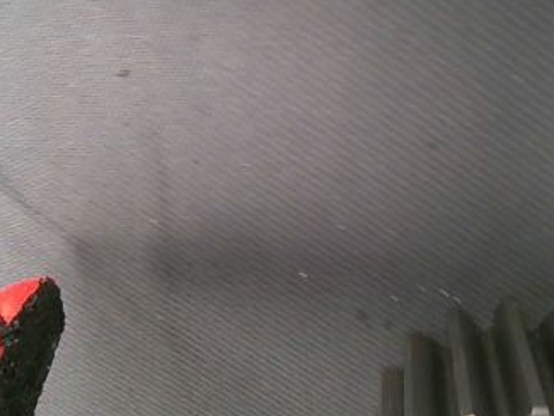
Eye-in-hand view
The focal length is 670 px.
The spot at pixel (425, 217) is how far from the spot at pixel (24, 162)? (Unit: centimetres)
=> 6 cm
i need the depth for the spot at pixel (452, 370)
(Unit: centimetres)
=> 9 cm
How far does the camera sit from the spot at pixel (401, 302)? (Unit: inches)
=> 4 in
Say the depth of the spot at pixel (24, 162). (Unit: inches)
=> 4 in
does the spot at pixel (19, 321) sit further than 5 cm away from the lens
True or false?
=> true
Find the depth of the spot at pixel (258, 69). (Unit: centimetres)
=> 9 cm
